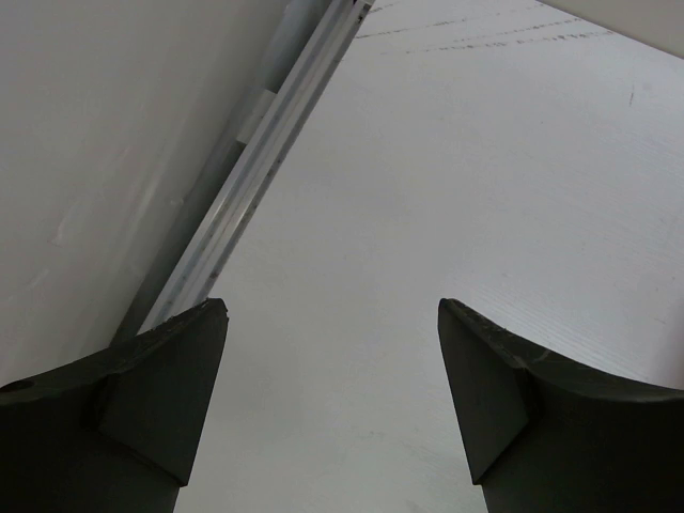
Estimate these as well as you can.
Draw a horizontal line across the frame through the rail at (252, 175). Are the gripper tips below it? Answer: Yes.
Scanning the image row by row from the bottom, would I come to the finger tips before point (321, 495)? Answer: No.
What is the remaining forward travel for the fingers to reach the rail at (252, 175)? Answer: Roughly 0.267 meters.
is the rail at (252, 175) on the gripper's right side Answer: No.
